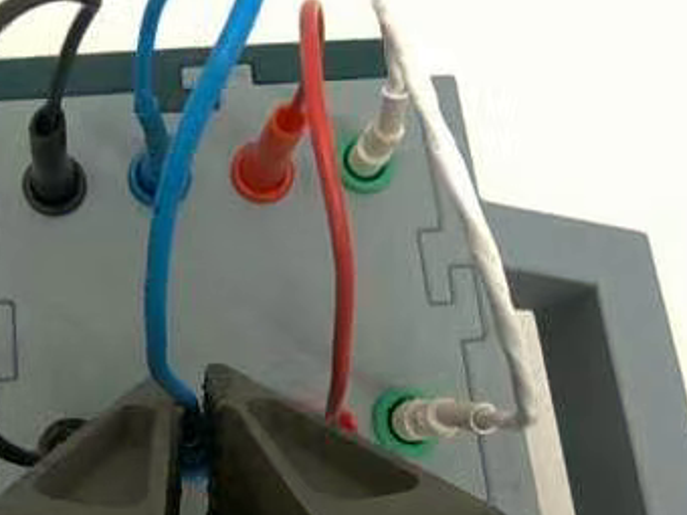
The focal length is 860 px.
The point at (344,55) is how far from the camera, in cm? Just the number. 20.5
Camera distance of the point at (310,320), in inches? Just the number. 7.3
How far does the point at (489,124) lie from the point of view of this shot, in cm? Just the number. 31.2
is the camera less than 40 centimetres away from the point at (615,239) yes
